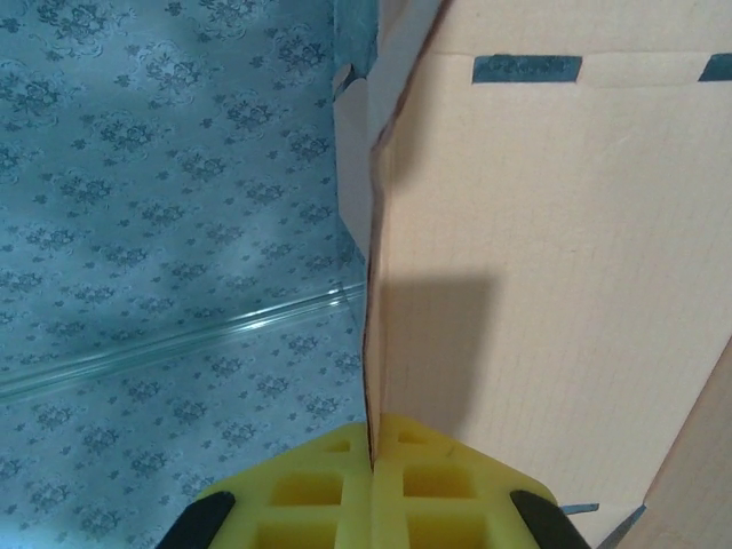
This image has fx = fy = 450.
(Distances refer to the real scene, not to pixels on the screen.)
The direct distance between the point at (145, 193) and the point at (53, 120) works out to 12 cm.
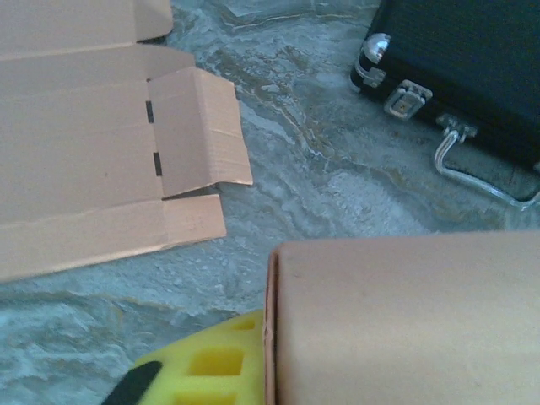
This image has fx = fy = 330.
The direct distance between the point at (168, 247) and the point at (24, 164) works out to 12 cm.
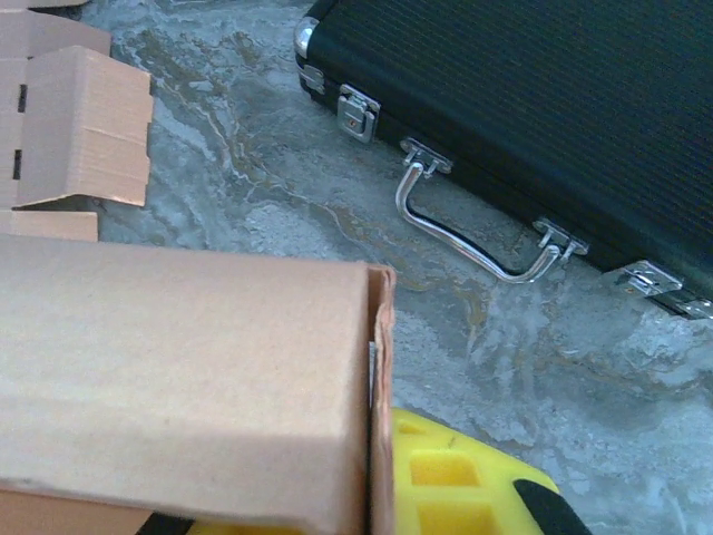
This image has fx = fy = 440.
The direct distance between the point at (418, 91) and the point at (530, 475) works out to 22 cm.
